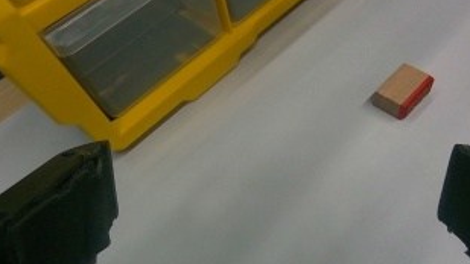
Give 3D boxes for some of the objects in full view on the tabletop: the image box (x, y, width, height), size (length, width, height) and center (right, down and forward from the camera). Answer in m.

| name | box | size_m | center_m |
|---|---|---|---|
| small wooden block | [373, 64, 60, 56] | [0.038, 0.026, 0.016] | [0.118, -0.026, 0.230] |

